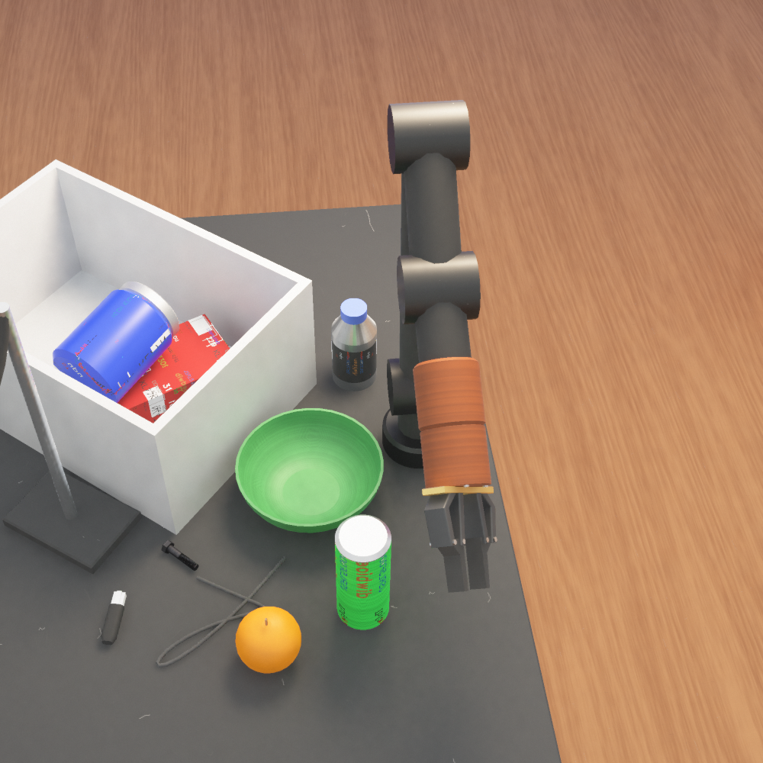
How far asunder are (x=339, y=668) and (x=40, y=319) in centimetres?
61.1

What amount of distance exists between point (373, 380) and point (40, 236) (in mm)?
446

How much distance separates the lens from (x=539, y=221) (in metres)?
2.606

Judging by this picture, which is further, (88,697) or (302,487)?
(302,487)

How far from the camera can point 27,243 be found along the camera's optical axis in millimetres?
1365

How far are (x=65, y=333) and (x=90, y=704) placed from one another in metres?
0.501

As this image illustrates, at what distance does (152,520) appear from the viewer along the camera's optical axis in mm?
1220

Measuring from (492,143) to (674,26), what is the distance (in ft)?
2.545

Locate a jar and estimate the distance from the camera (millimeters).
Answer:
(118, 340), 1194 millimeters

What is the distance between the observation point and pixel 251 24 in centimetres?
314.8

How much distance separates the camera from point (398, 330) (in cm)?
141.4

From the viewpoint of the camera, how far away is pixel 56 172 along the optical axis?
1.355 metres

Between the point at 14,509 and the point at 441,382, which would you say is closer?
the point at 441,382

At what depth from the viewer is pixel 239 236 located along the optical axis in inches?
60.18

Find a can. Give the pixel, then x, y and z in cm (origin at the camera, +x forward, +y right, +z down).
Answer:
(362, 571), at (104.9, -1.7, 17.7)

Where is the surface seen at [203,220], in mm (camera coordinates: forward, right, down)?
(1550, -245, -222)

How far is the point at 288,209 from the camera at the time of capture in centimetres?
262.3

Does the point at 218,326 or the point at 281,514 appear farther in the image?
the point at 218,326

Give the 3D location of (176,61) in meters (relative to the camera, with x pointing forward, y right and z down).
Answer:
(3.023, -0.550, -0.859)
